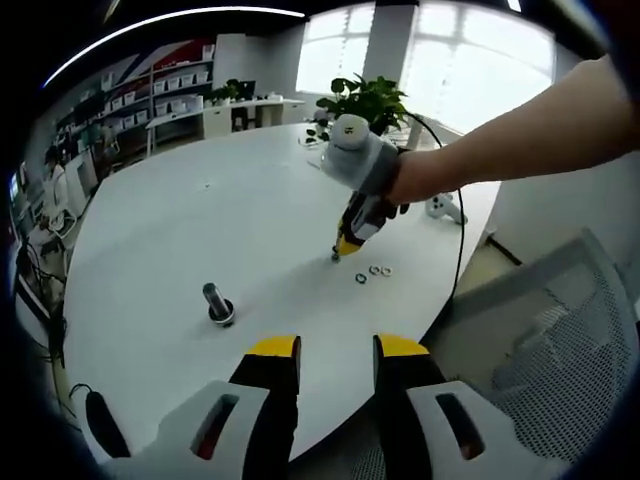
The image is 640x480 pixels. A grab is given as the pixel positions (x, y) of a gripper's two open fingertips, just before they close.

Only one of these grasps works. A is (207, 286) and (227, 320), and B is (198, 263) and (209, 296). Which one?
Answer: A

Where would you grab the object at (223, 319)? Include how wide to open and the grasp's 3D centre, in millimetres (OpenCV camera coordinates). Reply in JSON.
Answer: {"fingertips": [[203, 311], [231, 296]], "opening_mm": 41, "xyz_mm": [-141, 74, 224]}

